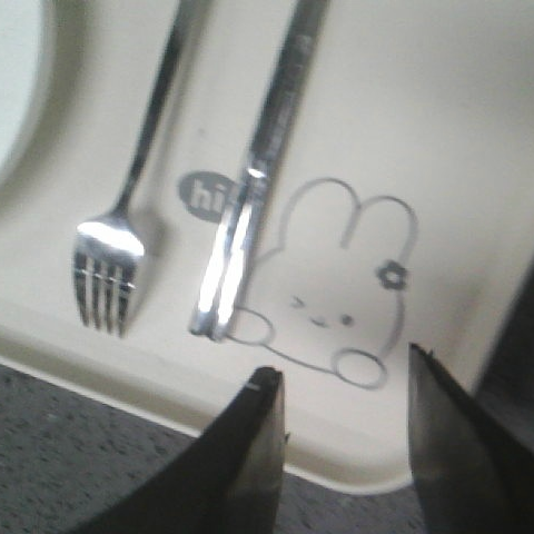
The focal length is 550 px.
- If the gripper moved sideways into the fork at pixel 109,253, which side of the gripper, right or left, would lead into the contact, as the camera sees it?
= left
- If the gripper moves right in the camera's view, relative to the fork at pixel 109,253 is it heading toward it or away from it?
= away from it
